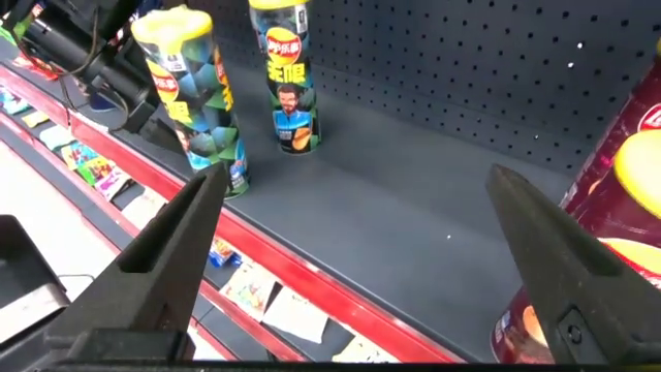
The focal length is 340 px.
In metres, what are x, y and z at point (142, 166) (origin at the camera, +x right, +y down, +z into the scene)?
(-0.274, -0.031, 0.500)

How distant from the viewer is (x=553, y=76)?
1.263 ft

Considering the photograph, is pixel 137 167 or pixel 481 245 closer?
pixel 481 245

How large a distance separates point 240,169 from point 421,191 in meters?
0.224

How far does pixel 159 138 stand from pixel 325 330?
1.635 ft

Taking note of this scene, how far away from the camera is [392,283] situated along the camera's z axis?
0.332 m

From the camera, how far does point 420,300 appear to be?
319 millimetres

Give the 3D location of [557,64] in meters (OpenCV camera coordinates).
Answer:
(0.257, -0.138, 0.377)

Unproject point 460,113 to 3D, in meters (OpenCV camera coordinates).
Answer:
(0.188, -0.106, 0.481)

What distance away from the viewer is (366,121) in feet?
1.761

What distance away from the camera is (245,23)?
0.632 m

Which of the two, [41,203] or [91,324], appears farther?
[41,203]

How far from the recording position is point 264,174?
459 mm

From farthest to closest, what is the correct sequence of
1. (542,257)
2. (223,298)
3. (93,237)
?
(93,237)
(223,298)
(542,257)

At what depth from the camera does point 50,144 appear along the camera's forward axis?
1.179m

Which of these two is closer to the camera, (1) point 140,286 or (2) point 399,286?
(1) point 140,286

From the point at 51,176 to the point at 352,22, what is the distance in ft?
5.722

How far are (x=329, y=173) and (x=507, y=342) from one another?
0.275m

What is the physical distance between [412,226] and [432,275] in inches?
2.48

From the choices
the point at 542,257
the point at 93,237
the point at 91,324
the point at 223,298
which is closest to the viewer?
the point at 91,324

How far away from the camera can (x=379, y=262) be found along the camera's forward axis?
13.76 inches

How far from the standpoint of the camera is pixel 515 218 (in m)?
0.107

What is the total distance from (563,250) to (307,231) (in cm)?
31.0
